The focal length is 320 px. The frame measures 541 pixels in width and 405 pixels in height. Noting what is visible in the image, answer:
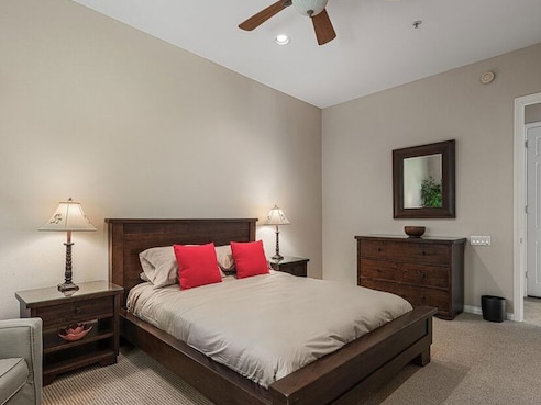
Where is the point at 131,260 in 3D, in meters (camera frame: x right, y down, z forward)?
(-1.29, 0.55, 2.96)

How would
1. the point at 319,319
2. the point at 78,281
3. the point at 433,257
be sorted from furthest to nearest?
the point at 433,257 → the point at 78,281 → the point at 319,319

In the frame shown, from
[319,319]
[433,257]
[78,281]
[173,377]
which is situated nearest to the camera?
[319,319]

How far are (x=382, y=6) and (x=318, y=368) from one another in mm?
2883

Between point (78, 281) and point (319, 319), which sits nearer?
point (319, 319)

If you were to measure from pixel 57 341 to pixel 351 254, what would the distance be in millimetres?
3799

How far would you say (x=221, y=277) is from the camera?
3005 millimetres

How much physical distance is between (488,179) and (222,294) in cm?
330

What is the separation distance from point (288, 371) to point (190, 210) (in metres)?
2.39

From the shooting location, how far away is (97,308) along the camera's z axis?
2426 mm

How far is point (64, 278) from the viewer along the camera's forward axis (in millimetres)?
2662

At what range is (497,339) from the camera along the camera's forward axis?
2.89 meters

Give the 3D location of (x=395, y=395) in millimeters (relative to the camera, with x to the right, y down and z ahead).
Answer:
(814, 1261, 1994)

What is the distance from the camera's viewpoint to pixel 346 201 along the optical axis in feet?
16.3

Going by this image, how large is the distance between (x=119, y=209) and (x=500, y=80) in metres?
4.33

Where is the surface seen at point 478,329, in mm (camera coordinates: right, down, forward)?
(2139, 1310, 3139)

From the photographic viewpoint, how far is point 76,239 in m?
2.78

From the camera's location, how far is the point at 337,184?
16.8 feet

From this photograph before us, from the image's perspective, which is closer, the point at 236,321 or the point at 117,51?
the point at 236,321

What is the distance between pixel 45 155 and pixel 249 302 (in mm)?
2035

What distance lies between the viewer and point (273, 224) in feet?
13.4

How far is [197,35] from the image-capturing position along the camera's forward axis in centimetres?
327

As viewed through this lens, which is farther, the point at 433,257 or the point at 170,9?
the point at 433,257
